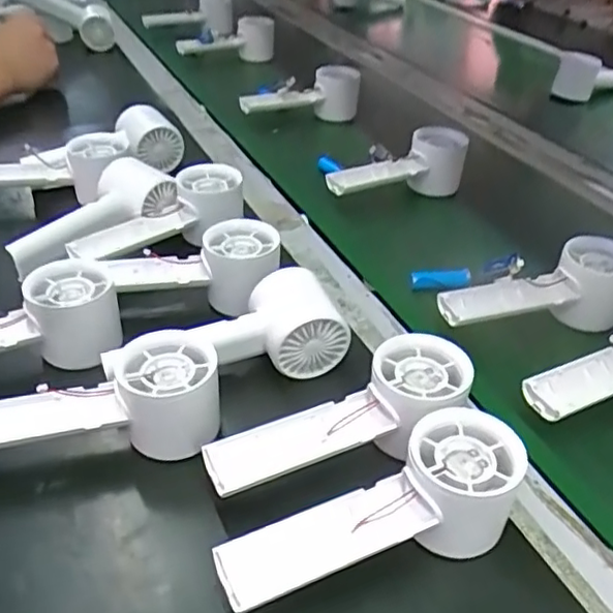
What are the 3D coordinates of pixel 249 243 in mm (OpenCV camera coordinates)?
(-43, -48, 487)

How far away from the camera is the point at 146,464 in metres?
0.375

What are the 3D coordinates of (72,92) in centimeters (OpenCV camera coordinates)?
(-37.7, -34.5, 104.9)

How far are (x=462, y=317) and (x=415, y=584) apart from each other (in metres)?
0.213

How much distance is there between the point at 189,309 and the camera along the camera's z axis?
1.674 ft

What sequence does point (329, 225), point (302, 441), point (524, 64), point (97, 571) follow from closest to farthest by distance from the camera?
point (97, 571) → point (302, 441) → point (329, 225) → point (524, 64)

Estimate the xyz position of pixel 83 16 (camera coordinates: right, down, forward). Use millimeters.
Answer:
(-311, -404, 908)

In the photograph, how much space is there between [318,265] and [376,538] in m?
0.285

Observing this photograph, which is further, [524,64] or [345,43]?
[524,64]

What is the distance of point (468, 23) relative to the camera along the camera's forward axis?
5.452 ft

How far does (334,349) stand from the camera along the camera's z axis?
428 millimetres

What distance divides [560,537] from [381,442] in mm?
109

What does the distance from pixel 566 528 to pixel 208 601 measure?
19.4 centimetres

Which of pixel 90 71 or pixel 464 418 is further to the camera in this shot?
pixel 90 71

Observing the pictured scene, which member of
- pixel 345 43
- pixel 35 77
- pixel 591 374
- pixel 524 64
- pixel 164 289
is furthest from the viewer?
pixel 524 64

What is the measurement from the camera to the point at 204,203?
1.819 ft

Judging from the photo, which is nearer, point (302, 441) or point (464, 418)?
point (464, 418)

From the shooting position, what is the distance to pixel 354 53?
1.109 metres

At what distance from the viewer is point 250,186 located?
64.5cm

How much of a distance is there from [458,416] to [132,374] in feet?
0.600

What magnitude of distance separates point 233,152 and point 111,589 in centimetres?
53.6

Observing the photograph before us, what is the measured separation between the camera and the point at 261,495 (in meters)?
0.365

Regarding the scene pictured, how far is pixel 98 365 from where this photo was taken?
44.0 centimetres
